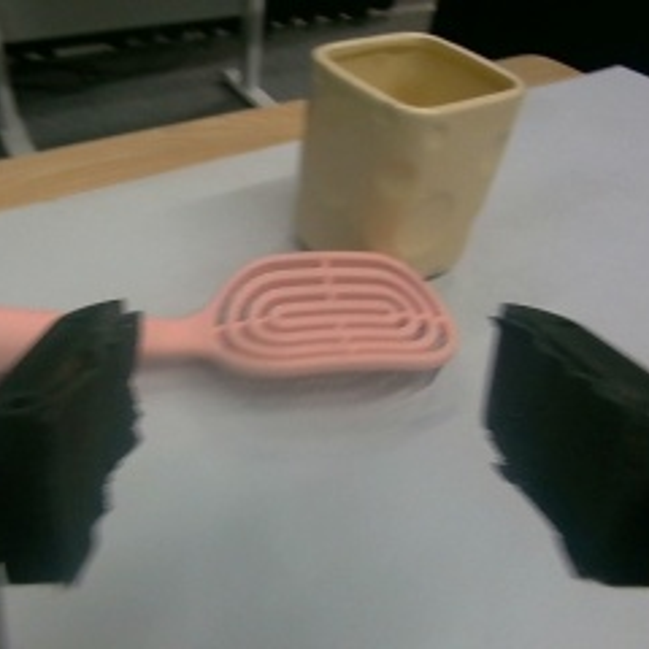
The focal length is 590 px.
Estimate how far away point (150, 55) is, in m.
2.08
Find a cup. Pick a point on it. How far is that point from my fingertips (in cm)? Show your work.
Where the fingertips would meet: at (307, 364), depth ~ 11.4 cm
Cup: at (377, 171), depth ~ 27.1 cm
Ahead = object depth - fingertip depth = 27.1 - 11.4 = 15.7 cm
Right of the fingertips ~ 4.6 cm
Down from the fingertips ~ -7.8 cm
Straight-line distance = sqrt(ahead**2 + right**2 + down**2) = sqrt(15.7**2 + 4.6**2 + (-7.8)**2) = 18.1 cm
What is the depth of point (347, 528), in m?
0.23
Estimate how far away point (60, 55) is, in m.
2.00
